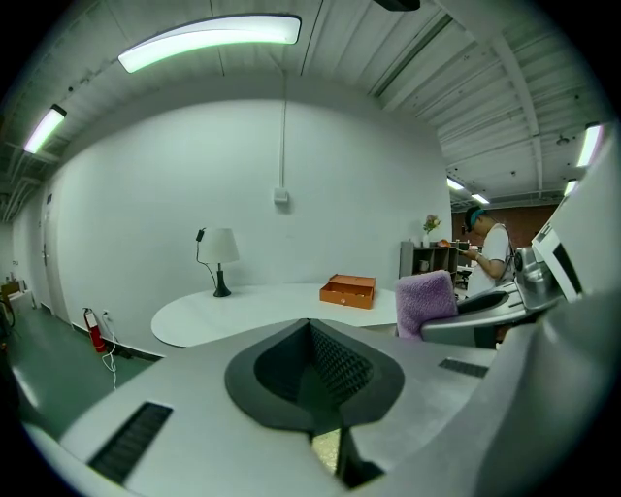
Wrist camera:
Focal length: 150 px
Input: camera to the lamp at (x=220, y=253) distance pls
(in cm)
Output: 65.5
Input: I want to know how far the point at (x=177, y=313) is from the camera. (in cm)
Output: 48.6
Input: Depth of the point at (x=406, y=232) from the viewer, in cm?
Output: 115.8
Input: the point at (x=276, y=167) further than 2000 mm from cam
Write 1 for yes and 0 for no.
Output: 0
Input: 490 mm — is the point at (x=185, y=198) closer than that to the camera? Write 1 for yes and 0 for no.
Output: 0
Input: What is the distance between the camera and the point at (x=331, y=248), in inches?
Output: 40.2
